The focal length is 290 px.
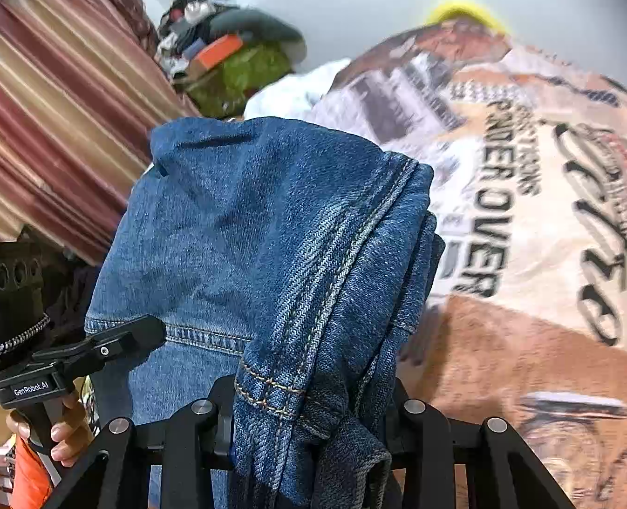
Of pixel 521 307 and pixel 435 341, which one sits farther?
pixel 435 341

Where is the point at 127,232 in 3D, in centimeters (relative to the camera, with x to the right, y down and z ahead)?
(-11.9, -1.6, 15.6)

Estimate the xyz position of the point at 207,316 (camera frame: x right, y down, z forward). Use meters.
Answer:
(-0.056, 0.032, 0.142)

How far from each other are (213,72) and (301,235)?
147.7 centimetres

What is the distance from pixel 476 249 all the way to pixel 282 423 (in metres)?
0.248

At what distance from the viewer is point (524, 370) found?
169 mm

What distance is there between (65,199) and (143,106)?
0.683 metres

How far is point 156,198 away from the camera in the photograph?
151 millimetres

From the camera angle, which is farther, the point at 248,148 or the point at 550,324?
the point at 550,324

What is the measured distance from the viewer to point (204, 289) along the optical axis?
0.141 meters

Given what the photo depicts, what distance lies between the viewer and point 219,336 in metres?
0.140

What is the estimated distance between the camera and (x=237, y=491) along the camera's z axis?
0.058 meters

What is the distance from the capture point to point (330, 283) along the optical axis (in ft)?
0.244

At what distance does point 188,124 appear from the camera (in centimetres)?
14.4

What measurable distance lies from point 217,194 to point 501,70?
19.91 inches

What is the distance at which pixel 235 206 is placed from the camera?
0.410 feet

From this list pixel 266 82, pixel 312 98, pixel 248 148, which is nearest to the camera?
pixel 248 148

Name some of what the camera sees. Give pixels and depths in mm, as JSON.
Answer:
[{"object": "printed bedspread", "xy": [536, 242], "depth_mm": 203}]
